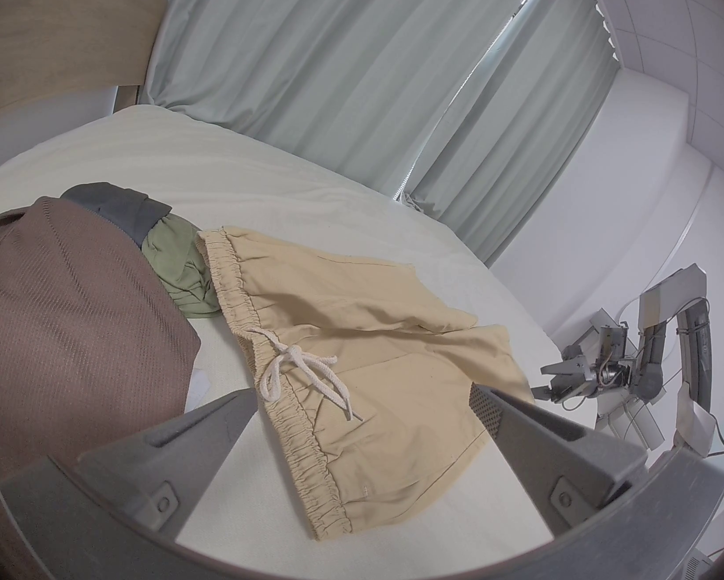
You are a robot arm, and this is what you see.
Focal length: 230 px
[request] How far into the scene is the point at <343, 152>, counting from the camera?
[reply] Around 106.4 cm.
[request] please estimate depth for the point at <152, 337>
[reply] Depth: 13.9 cm.
[request] Given 10 cm, is the point at <215, 378> nearer the camera than that?
[reply] Nope.
[request] I want to know how far the point at <504, 319> is from the camera.
[reply] 70.4 cm from the camera.
[request] Quick one: depth of the point at <406, 418>?
[reply] Roughly 24.8 cm from the viewpoint.
